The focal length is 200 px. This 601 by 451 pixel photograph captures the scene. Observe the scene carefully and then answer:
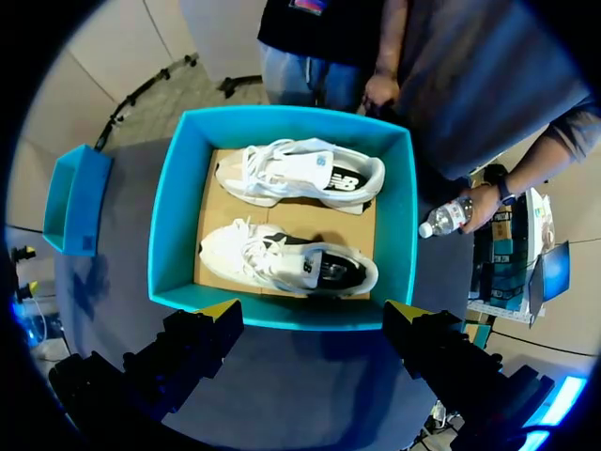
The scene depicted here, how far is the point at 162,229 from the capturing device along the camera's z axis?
23.5 cm

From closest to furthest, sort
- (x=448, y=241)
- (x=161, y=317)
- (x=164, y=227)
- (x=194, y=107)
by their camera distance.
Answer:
(x=164, y=227), (x=161, y=317), (x=448, y=241), (x=194, y=107)

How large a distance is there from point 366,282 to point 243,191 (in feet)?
0.752

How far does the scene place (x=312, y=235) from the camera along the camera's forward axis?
0.370 meters

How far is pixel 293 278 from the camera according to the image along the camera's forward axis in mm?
257

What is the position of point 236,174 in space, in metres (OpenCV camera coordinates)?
(-0.123, -0.090, 0.288)

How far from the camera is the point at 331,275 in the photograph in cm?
26.8

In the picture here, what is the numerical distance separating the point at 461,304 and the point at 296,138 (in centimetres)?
56.2

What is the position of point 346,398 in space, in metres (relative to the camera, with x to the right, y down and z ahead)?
(0.078, 0.399, 0.340)

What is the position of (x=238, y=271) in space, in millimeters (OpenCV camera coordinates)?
(-112, 59, 274)

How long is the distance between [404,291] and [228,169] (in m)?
0.327

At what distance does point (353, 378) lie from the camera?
348mm

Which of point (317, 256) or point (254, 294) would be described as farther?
point (254, 294)

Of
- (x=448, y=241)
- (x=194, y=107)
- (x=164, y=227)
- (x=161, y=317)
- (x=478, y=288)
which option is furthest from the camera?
(x=194, y=107)

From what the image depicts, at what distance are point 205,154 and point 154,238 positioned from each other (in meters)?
0.204

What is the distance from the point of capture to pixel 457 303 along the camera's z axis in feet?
1.281

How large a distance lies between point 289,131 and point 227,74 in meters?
1.436

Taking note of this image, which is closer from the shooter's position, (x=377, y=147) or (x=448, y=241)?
(x=377, y=147)

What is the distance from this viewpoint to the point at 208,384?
0.313 metres

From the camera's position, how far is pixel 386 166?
34.4 centimetres

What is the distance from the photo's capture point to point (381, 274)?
32.9 centimetres

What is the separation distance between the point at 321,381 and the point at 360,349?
0.367ft

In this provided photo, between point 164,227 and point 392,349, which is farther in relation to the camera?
point 392,349
